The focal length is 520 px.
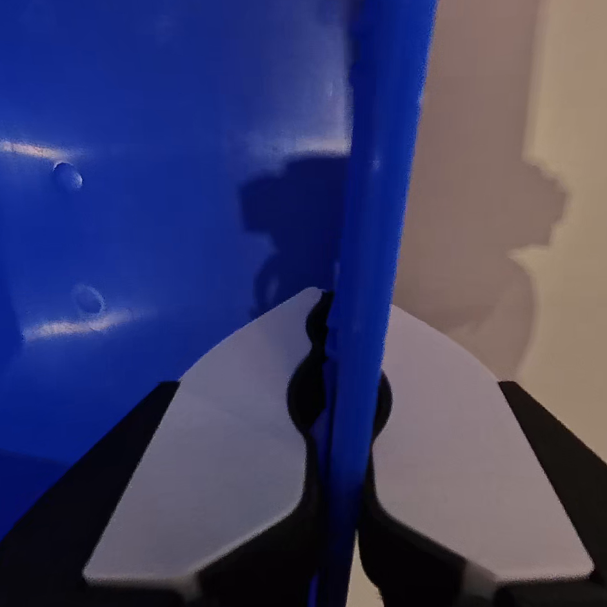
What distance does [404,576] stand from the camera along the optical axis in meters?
0.069

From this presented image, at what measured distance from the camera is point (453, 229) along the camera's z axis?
0.523 feet

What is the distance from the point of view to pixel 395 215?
69 millimetres

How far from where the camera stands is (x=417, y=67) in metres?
0.062

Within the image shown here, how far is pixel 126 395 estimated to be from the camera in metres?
0.208

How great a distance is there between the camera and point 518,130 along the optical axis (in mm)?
144

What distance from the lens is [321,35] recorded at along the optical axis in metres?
0.142

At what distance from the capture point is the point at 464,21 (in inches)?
5.35
